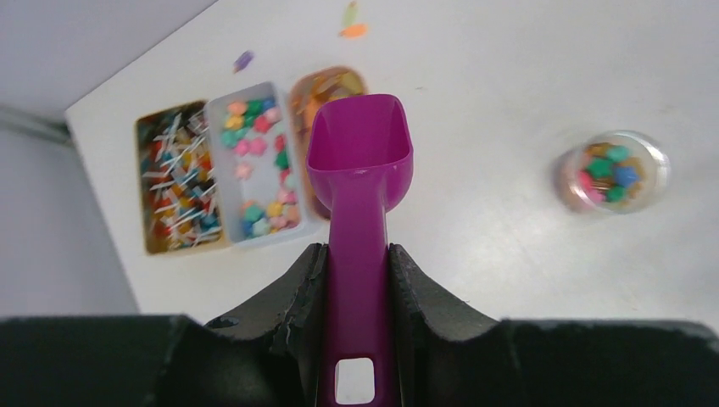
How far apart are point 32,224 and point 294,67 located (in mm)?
415

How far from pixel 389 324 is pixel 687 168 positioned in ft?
1.47

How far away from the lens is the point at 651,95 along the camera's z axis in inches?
16.10

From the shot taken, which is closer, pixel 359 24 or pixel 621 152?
pixel 621 152

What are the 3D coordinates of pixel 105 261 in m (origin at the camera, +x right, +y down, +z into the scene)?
(-0.383, 0.079, 0.540)

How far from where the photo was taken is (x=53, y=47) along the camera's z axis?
49.3 cm

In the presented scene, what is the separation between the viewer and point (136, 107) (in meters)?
0.56

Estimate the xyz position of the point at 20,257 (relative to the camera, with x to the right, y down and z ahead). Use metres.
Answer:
(-0.435, 0.062, 0.461)

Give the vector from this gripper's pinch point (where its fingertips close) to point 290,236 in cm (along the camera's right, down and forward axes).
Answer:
(-8.7, 1.5, 29.3)

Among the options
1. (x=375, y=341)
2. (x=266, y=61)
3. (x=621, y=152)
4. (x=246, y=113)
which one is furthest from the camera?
(x=266, y=61)

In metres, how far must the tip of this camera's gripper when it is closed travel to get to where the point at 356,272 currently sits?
0.02

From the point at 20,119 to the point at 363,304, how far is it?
67.1cm

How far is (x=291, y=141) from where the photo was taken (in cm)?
43.4

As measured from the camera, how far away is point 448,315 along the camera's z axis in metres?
0.08

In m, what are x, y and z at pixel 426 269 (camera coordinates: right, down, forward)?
(0.074, 0.073, 0.439)

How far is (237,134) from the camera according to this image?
1.616ft

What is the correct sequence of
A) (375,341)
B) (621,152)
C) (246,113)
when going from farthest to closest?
1. (246,113)
2. (621,152)
3. (375,341)

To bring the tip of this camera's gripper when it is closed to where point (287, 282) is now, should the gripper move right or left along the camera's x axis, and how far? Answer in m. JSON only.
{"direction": "left", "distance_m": 0.019}

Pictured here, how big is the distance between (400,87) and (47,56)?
0.48m

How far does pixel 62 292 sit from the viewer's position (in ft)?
1.57

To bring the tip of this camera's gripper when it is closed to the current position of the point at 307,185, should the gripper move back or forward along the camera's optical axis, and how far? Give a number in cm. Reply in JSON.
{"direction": "forward", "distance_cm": 29.1}

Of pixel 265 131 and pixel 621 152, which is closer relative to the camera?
pixel 621 152

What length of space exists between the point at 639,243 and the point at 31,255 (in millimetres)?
735

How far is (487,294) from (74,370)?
0.43 meters

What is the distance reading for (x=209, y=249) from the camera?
0.48 meters

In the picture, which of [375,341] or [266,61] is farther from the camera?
[266,61]

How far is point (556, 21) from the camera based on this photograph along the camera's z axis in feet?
1.45
